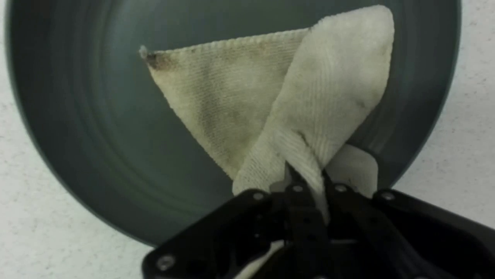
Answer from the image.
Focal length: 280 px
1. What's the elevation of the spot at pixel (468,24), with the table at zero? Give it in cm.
0.0 cm
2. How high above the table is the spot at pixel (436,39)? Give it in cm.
2.1 cm
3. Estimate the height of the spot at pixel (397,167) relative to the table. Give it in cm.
2.6 cm
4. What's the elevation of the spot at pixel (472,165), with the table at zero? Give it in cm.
0.0 cm
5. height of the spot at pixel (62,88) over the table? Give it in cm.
1.8 cm
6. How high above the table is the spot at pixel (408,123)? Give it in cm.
1.8 cm
